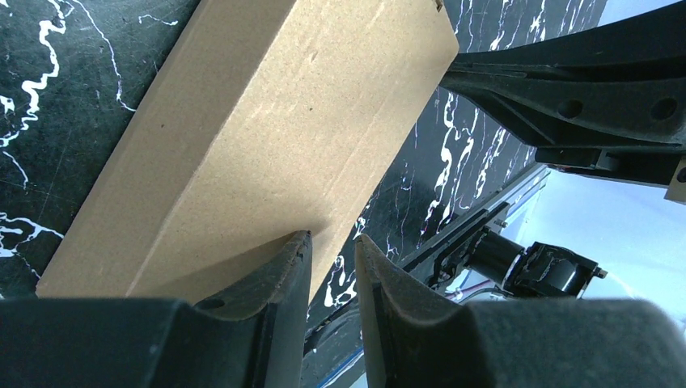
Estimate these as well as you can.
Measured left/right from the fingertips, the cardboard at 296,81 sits 0.010 m to the left.
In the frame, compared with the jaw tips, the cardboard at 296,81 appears higher.
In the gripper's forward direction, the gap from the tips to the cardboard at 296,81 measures 0.015 m.
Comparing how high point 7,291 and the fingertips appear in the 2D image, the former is lower.
